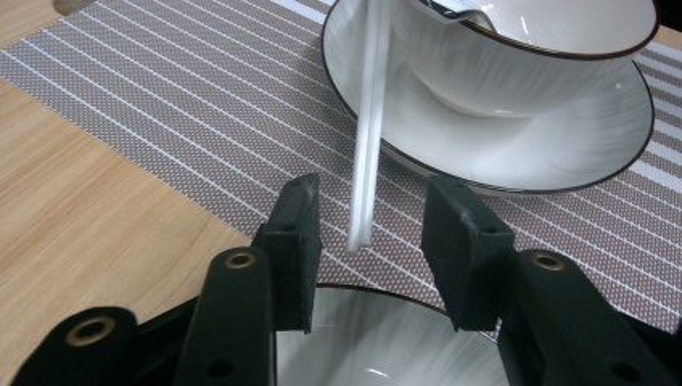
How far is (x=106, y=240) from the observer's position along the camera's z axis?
150mm

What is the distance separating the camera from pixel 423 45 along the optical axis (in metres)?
0.152

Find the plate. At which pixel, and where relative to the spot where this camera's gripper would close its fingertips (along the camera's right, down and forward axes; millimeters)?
(362, 336), offset (-2, 40, 2)

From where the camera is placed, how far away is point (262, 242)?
0.245ft

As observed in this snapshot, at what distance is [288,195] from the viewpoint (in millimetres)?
91

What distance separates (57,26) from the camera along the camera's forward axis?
0.215m

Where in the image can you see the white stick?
(364, 134)

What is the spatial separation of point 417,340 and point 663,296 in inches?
5.26

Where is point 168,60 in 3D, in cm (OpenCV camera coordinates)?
(-10.4, -8.0, 20.9)

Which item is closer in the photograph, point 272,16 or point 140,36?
point 140,36

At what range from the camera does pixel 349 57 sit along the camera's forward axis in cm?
19.4

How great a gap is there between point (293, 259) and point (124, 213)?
0.397 ft

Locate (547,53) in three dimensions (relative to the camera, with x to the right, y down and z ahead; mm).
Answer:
(75, -51, 126)

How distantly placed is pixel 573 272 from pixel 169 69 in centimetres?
22.0

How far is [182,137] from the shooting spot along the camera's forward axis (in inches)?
7.15

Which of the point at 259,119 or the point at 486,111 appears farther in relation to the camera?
the point at 259,119

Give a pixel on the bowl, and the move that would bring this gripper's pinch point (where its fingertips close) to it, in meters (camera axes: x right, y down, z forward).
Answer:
(523, 65), offset (0.060, -0.056, 0.019)

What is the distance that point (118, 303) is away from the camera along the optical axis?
13.8cm

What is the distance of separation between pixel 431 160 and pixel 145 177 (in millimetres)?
141

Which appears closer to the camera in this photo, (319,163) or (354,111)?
(354,111)
